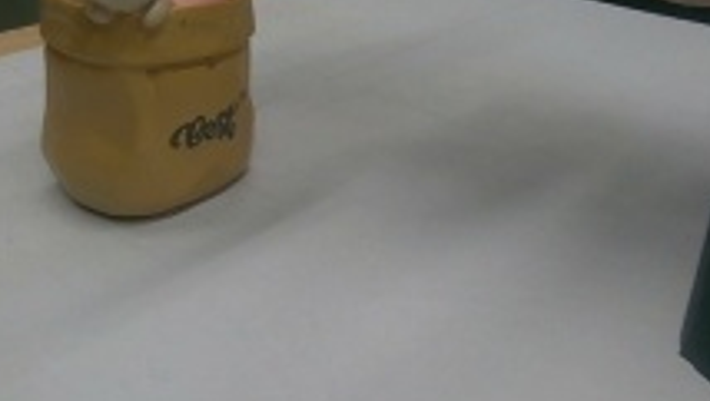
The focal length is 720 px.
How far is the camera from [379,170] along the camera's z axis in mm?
322

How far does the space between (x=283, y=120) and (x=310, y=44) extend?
0.393 ft

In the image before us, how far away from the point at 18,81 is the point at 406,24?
261 millimetres

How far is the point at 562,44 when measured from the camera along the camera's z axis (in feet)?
1.64

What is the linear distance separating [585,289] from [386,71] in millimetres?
216

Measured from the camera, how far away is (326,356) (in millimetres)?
214

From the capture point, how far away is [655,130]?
0.39m

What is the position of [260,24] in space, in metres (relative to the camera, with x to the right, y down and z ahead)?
(-0.065, -0.118, 0.495)

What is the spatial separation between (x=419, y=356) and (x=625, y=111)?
0.25 metres

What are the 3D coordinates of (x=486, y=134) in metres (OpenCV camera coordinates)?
(0.063, -0.032, 0.366)

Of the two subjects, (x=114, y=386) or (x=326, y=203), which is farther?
(x=326, y=203)

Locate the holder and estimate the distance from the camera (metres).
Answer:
[150, 114], 0.250 metres

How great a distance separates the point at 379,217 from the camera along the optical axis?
0.29 metres

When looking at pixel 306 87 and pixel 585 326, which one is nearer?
pixel 585 326

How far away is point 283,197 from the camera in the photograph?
11.64 inches

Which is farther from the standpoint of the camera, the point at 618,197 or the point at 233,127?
the point at 618,197

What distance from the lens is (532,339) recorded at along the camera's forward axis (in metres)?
0.23

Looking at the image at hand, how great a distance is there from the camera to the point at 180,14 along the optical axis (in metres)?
0.24
